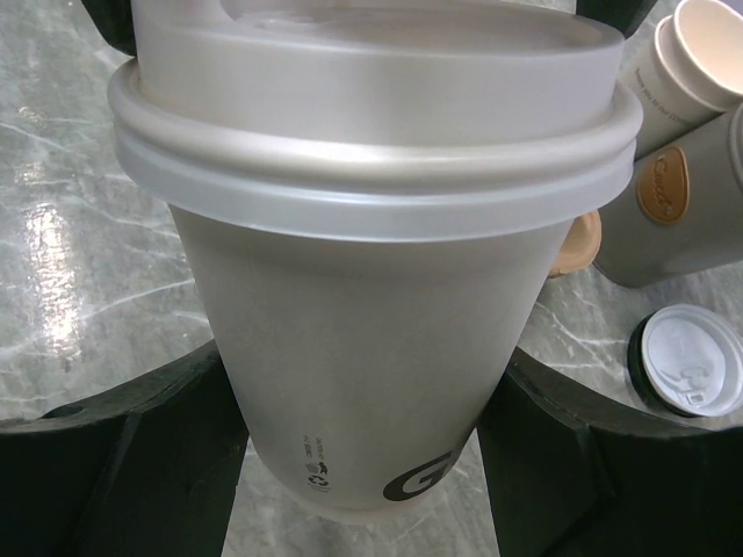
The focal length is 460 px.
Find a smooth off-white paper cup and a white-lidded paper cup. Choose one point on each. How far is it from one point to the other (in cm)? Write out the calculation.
Smooth off-white paper cup: pixel (685, 76), depth ~ 31.1 cm
White-lidded paper cup: pixel (375, 174), depth ~ 4.9 cm
Difference in the image plane ~ 24.6 cm
Depth difference = 31.1 - 4.9 = 26.2 cm
Total distance = sqrt(difference in the image plane**2 + depth difference**2) = sqrt(24.6**2 + 26.2**2) = 35.9 cm
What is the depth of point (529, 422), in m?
0.088
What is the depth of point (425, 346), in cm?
7.1
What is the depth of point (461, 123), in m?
0.050
